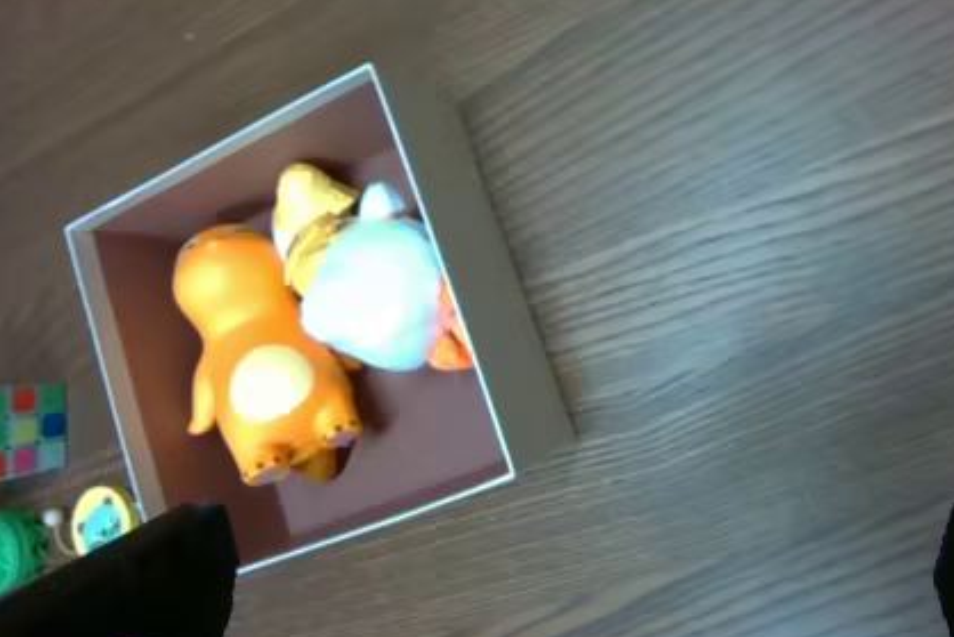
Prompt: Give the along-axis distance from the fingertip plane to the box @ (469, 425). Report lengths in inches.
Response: 10.3 inches ahead.

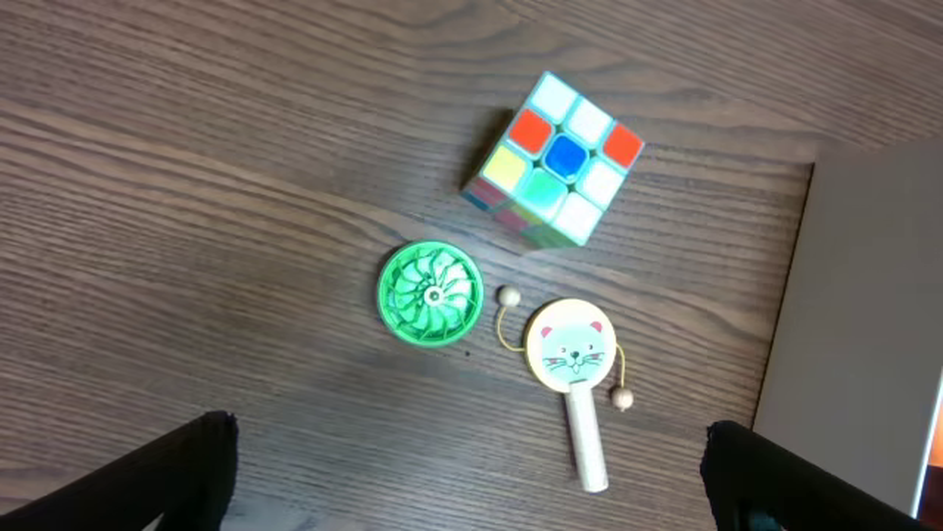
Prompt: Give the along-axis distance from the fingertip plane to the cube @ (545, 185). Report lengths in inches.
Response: 5.1 inches ahead.

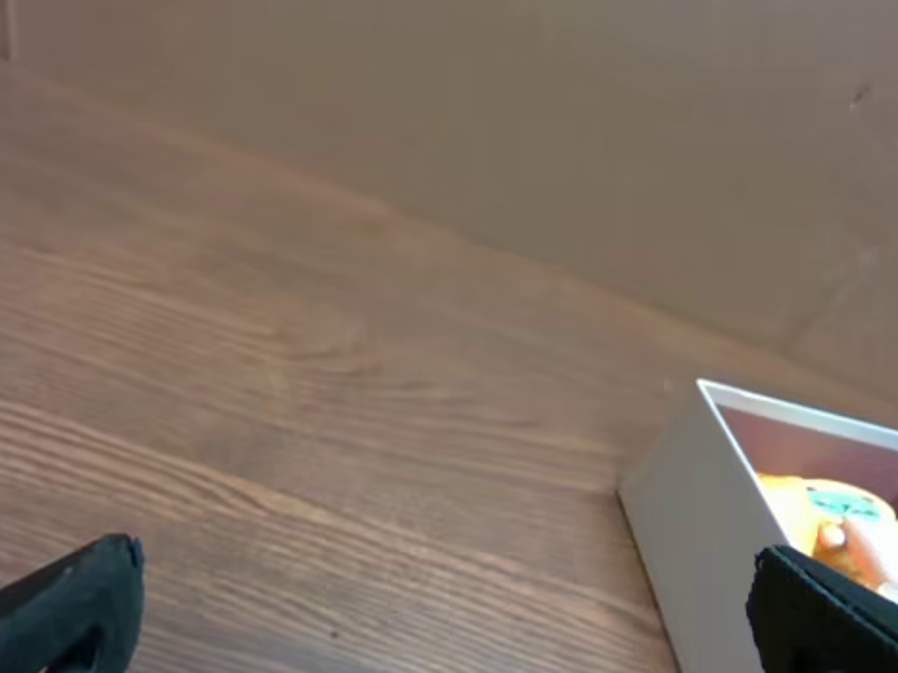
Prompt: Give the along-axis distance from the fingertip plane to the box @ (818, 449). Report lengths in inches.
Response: 9.4 inches ahead.

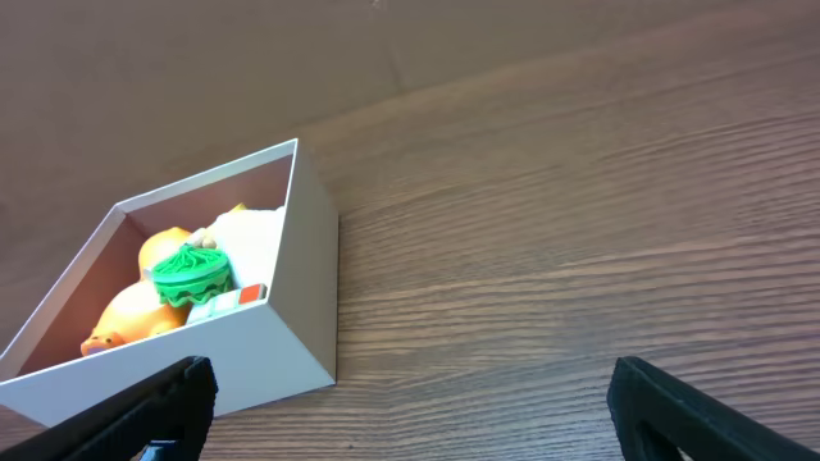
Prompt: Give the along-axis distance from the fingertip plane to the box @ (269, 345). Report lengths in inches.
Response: 4.8 inches ahead.

